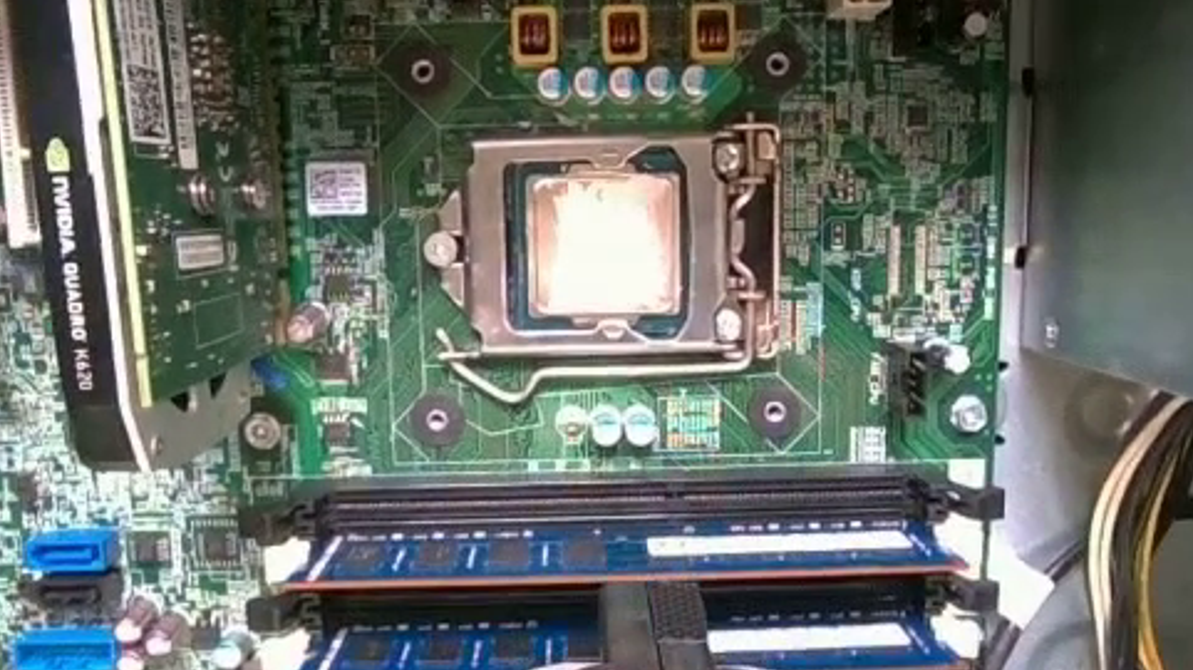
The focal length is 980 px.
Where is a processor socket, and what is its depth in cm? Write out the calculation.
Location: (576, 244)
Edge pixels: (441, 273), (777, 254)
Size in pixels = sqrt((777 - 441)^2 + (273 - 254)^2) = 337 px
Physical size: about 7.3 cm
Depth = focal length * physical size / size in pixels = 980 * 7.3 / 337 = 21.2 cm
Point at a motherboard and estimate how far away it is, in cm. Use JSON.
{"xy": [395, 142], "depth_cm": 21.0}
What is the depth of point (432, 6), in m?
0.206
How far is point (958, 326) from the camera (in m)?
0.217
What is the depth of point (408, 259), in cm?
21.4
